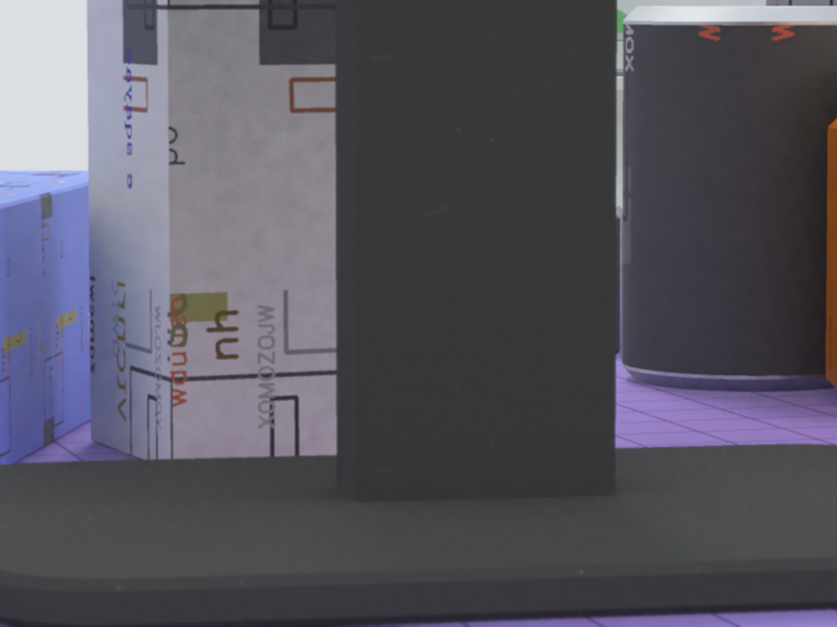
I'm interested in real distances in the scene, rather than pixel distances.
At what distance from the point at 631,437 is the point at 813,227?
129 millimetres

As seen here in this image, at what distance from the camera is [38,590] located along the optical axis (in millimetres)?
664

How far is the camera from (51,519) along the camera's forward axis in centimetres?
73.7

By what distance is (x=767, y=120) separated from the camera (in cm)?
104.5

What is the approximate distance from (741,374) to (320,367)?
0.195 meters

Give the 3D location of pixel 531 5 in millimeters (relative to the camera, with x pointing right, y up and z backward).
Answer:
(23, 63, -758)

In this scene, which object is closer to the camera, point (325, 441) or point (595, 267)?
point (595, 267)

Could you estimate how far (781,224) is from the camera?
104.8 centimetres

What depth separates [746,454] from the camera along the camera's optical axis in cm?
83.8

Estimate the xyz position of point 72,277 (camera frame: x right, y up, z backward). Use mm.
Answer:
(-90, 9, -961)

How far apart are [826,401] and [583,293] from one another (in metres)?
0.279

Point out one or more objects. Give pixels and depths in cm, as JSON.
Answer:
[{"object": "can", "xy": [726, 195], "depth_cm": 104.8}]

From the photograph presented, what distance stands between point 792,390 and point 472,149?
0.319 m

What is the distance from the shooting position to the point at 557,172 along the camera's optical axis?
762 millimetres

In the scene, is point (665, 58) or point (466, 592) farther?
point (665, 58)

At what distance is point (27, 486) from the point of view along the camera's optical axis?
785mm

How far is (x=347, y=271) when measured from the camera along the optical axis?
2.512ft

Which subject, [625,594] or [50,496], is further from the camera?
[50,496]
